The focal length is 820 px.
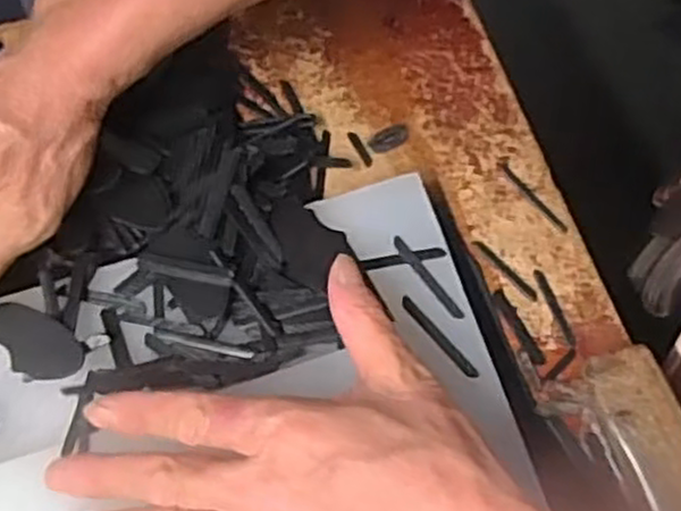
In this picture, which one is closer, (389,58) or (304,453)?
(304,453)

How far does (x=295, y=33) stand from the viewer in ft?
1.533

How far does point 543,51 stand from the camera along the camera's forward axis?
1449 mm

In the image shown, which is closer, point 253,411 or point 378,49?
point 253,411

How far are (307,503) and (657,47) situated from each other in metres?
1.310

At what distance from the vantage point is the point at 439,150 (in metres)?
0.444

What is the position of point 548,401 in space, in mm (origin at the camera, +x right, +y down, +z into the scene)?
(98, 69, 389)

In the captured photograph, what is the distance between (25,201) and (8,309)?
57 mm

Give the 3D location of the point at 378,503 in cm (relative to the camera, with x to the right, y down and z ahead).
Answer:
(1.4, 8.9, 29.1)

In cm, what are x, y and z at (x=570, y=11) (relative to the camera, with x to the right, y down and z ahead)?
(38.5, -40.7, 140.7)

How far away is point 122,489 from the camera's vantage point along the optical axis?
0.320 meters

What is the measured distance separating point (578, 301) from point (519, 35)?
3.659ft

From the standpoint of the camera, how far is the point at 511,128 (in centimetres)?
45.1

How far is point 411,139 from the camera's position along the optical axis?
1.459 feet

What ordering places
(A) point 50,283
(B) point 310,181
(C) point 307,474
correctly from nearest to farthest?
(C) point 307,474 → (A) point 50,283 → (B) point 310,181

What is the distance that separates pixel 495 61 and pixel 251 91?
0.446ft

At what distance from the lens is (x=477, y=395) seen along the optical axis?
1.211 ft

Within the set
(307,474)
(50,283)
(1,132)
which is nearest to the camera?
(307,474)

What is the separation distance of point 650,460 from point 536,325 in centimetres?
8.3

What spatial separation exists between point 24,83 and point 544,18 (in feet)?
4.013

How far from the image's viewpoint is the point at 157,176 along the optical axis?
0.406 m

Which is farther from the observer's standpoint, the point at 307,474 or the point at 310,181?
the point at 310,181

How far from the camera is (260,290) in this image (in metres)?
0.372
